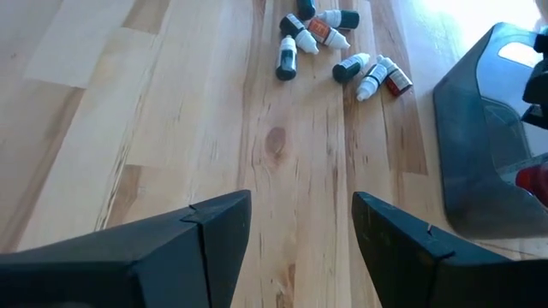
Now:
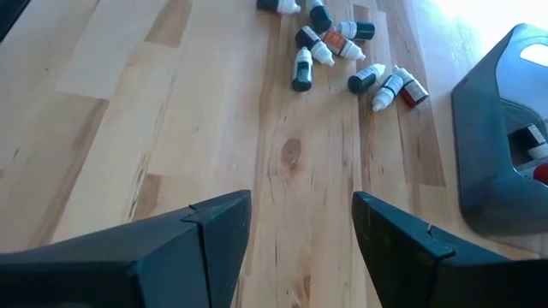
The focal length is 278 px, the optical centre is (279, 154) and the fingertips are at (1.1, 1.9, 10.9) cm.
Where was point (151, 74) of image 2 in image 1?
[129, 61]
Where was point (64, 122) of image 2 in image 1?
[35, 111]
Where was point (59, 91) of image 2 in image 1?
[28, 78]
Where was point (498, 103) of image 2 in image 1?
[479, 101]
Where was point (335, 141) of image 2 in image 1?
[319, 130]
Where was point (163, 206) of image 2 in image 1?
[144, 198]
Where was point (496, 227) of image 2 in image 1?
[477, 227]
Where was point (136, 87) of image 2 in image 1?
[114, 75]
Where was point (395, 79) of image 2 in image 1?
[379, 69]
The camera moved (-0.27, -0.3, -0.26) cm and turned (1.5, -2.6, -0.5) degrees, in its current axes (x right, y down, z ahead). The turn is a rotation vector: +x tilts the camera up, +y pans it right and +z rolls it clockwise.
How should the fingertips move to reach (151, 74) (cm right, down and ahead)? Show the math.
Match in image 1: (129, 61)
Lens distortion: small
With the camera's turn undone = (129, 61) rotated by (-1.5, 2.6, 0.5) degrees = (147, 70)
Disparity in x = 147 - 151 = -4 px, too small to triangulate
Depth by eye ~ 24.3 cm
Right of the camera = (x - centre x) * depth / focal length = (151 - 279) * 24.3 / 278 = -11.2 cm
Down from the camera = (y - centre y) * depth / focal length = (74 - 154) * 24.3 / 278 = -7.0 cm
From the fingertips = (right, down, depth) - fingertips = (-11.2, -7.0, 24.3) - (1.1, 1.9, 10.9) = (-12.3, -8.9, 13.4) cm
Between the fingers? no
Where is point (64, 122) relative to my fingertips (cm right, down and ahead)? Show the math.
Match in image 1: (35, 111)
Lens distortion: small
With the camera's turn undone = (35, 111) rotated by (-1.5, 2.6, 0.5) degrees = (58, 118)
Disparity in x = 58 - 64 = -6 px, too small to triangulate
Depth by eye ~ 21.0 cm
Right of the camera ~ -16.4 cm
Down from the camera ~ -2.4 cm
From the fingertips = (right, down, depth) - fingertips = (-16.4, -2.4, 21.0) - (1.1, 1.9, 10.9) = (-17.5, -4.3, 10.1) cm
Between the fingers? no
